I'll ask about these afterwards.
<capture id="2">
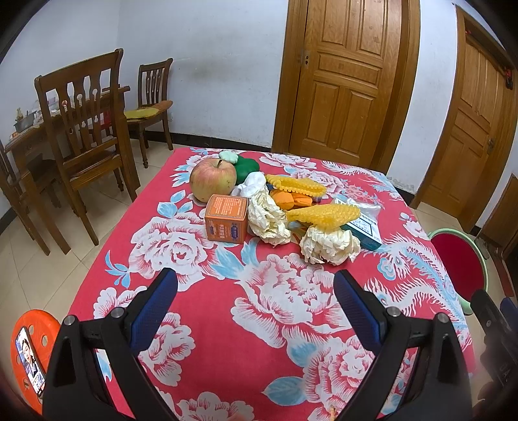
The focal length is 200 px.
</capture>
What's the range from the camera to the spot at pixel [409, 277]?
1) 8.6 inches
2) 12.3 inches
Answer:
1
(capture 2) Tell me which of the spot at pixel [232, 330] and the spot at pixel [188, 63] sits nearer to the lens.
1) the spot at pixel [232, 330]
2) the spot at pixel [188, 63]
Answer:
1
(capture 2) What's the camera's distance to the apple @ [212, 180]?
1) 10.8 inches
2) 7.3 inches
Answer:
1
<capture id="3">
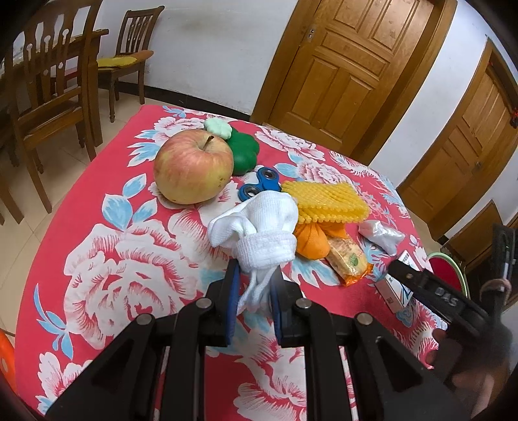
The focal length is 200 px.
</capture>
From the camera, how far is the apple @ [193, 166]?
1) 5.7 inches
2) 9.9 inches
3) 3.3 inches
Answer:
1
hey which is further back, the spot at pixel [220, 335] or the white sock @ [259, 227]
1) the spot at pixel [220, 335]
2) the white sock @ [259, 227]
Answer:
2
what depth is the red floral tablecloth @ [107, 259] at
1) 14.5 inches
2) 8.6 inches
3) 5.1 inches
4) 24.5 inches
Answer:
3
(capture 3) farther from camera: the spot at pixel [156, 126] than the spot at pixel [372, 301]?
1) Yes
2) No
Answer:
1
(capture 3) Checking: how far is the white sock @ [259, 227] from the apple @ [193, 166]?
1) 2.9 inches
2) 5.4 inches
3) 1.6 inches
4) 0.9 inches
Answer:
1
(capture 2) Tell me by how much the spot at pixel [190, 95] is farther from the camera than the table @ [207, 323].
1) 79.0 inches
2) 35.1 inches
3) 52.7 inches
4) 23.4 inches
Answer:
3
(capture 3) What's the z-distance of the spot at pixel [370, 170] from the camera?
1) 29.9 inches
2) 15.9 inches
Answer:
2
